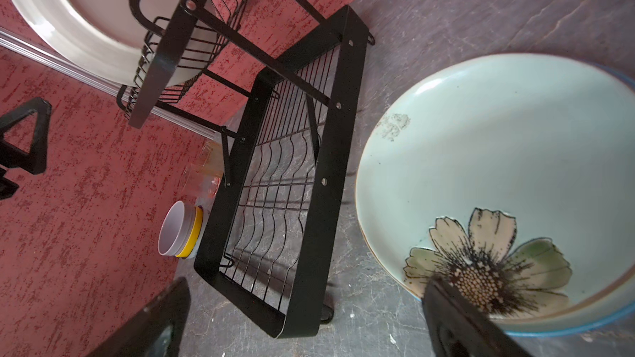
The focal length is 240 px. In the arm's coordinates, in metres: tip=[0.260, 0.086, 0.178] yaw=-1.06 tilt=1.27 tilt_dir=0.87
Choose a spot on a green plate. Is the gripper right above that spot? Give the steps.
Green plate: at (501, 170)
Spot straight below the gripper: (465, 317)
Offset right in the image ≈ 0.066 m
Offset up in the image ≈ 0.089 m
Image right, in the arm's axes = (cos(yaw), sin(yaw)) = (cos(-1.06), sin(-1.06)) = (0.489, -0.872)
Image up, in the arm's axes = (-sin(yaw), cos(yaw)) = (0.872, 0.489)
Move = offset right × image right + offset up × image up = 0.066 × (0.489, -0.872) + 0.089 × (0.872, 0.489) = (0.110, -0.014) m
Target = tip + move = (0.260, 0.086) + (0.110, -0.014) = (0.370, 0.072) m
Length of the move = √(0.110² + (-0.014)²) = 0.111 m
Lined up (within 0.02 m)? 0.111 ≥ 0.02, so no
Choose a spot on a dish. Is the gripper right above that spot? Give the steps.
Dish: at (570, 331)
Spot straight below the gripper: (465, 317)
Offset right in the image ≈ 0.059 m
Offset up in the image ≈ -0.010 m
Image right, in the arm's axes = (cos(yaw), sin(yaw)) = (cos(-1.06), sin(-1.06)) = (0.489, -0.872)
Image up, in the arm's axes = (-sin(yaw), cos(yaw)) = (0.872, 0.489)
Move = offset right × image right + offset up × image up = 0.059 × (0.489, -0.872) + (-0.010) × (0.872, 0.489) = (0.020, -0.056) m
Target = tip + move = (0.260, 0.086) + (0.020, -0.056) = (0.280, 0.030) m
Length of the move = √(0.020² + (-0.056)²) = 0.059 m
Lined up (within 0.02 m)? 0.059 ≥ 0.02, so no
